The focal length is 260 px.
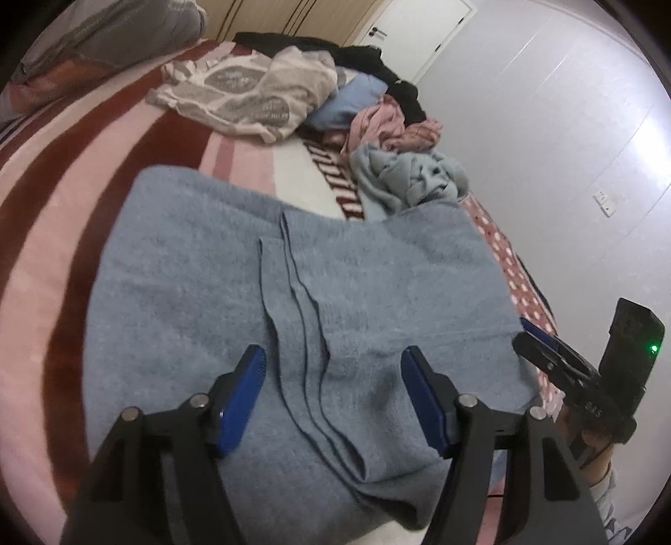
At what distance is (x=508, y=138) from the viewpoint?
53.48 inches

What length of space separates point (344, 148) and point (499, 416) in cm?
31.9

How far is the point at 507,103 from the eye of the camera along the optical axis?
1.285m

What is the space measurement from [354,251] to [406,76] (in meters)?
2.949

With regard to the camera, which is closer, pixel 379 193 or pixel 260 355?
pixel 260 355

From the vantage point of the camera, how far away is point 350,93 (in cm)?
30.1

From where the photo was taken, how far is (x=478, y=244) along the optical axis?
0.187 metres

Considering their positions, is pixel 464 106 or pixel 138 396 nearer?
pixel 138 396

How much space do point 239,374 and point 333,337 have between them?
52 mm

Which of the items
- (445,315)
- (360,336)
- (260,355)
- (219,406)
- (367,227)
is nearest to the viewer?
(219,406)

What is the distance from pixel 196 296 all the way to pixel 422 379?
10.8 centimetres

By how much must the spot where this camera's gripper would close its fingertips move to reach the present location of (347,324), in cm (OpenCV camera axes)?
(0.7, -1.3, 0.1)

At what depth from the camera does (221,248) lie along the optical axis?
134 mm

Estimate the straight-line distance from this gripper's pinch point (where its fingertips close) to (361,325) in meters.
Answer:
0.019

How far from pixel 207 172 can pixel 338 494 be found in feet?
0.784

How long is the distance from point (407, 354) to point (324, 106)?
1.030 feet

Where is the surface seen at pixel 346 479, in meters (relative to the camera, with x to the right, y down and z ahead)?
(0.006, 0.089, 0.091)

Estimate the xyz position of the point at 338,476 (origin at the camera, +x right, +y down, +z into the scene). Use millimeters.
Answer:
(2, 87, 92)

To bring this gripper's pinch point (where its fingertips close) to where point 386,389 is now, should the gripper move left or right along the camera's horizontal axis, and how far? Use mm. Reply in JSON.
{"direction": "right", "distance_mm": 27}

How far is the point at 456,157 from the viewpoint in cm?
180.3

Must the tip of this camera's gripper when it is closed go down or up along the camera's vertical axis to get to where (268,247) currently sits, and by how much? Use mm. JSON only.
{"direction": "up", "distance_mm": 56}

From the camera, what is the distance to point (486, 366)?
145mm

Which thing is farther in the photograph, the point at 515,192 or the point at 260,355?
the point at 515,192

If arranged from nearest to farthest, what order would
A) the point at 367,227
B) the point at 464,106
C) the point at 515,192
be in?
the point at 367,227 < the point at 515,192 < the point at 464,106

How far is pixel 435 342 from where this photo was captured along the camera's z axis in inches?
5.56

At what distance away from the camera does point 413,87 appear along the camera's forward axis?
55.1cm

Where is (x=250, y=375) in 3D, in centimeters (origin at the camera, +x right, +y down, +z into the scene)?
(-3.2, 3.5, 8.9)
